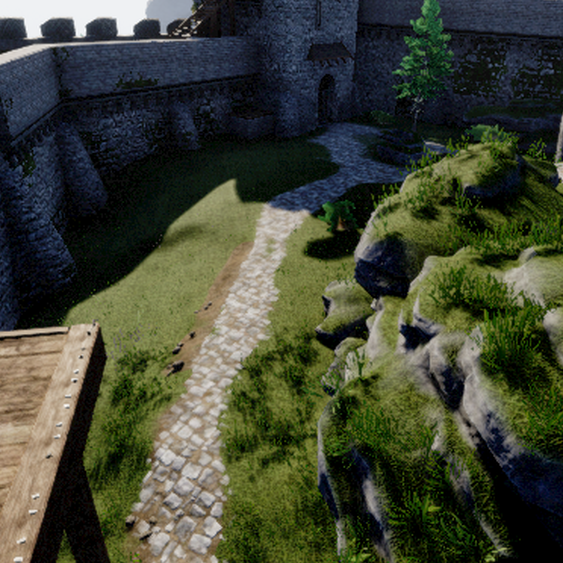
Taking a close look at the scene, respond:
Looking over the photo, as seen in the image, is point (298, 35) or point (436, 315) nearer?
point (436, 315)

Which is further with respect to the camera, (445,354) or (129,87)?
(129,87)

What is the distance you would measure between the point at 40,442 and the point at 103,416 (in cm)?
968

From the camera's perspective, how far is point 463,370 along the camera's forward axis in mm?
6981

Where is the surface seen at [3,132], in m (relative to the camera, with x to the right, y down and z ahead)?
(-10.54, -5.75, 19.24)

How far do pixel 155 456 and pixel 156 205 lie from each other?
18136mm

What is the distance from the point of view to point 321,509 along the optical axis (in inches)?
379

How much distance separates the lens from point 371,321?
1298cm

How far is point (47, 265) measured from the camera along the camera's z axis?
2096 cm

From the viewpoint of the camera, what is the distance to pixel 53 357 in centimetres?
538

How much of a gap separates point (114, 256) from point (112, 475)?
13.8 metres

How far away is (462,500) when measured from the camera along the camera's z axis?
627 centimetres

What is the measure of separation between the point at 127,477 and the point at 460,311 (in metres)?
8.35

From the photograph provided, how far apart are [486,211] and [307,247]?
9530 mm

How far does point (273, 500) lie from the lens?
10.1 meters

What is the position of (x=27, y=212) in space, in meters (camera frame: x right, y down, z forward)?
(-10.02, -2.79, 20.10)

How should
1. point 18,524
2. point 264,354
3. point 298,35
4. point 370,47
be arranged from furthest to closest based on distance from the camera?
point 370,47
point 298,35
point 264,354
point 18,524

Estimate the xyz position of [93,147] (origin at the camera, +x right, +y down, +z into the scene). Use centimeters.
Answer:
(-1093, -791, 2909)

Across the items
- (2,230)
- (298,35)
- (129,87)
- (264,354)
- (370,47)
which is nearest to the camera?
(264,354)

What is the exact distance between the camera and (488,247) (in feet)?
30.7

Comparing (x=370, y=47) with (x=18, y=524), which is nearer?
(x=18, y=524)

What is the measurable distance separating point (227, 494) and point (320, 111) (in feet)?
126

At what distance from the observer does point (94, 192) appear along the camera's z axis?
1101 inches
